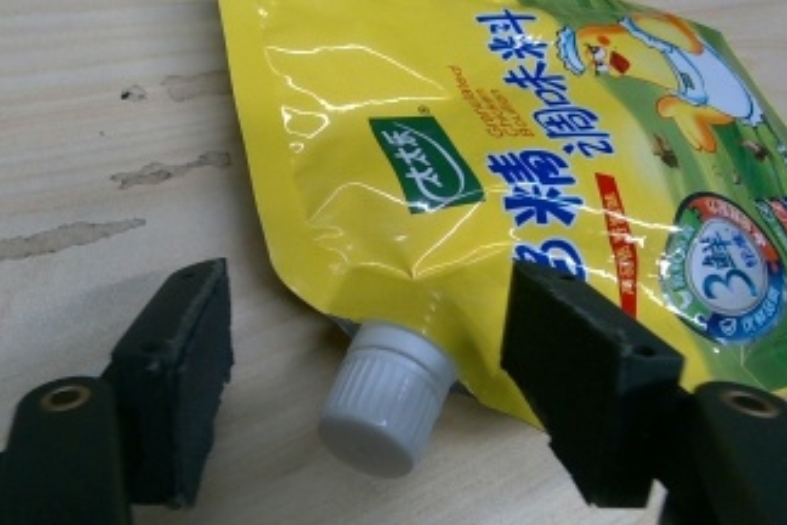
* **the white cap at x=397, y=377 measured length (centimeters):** 3
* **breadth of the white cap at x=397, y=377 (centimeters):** 2
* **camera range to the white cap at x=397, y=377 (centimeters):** 10
